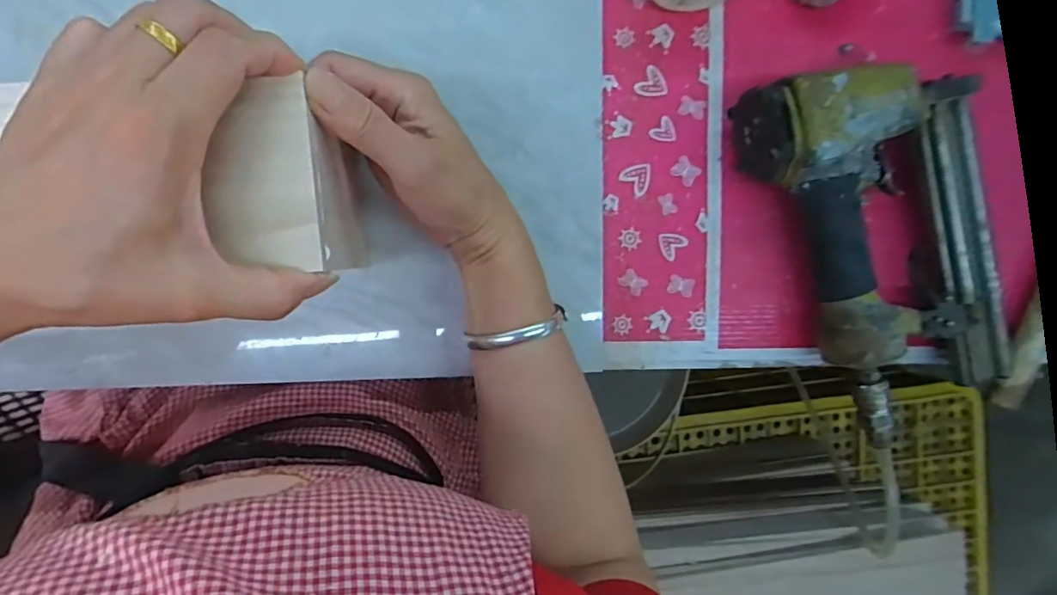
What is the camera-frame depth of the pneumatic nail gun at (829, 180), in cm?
36.8
